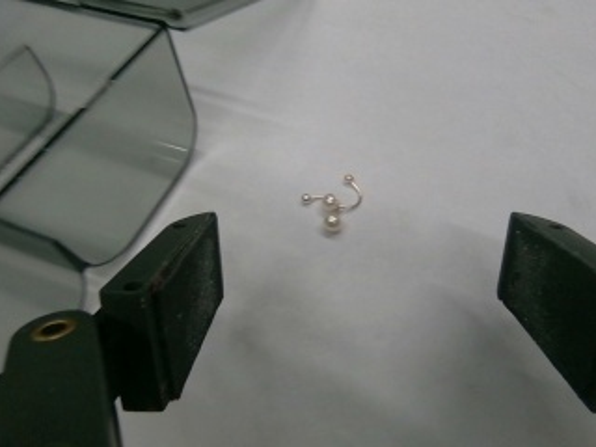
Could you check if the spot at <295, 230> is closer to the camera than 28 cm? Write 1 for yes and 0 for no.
1
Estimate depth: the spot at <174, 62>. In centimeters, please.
Around 12 cm.
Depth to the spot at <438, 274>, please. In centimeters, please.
Somewhere near 11 cm.
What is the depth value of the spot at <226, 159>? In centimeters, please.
Close to 14 cm.
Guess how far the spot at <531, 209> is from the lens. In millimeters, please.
That's 125 mm.
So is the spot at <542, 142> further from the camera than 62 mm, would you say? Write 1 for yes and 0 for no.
1
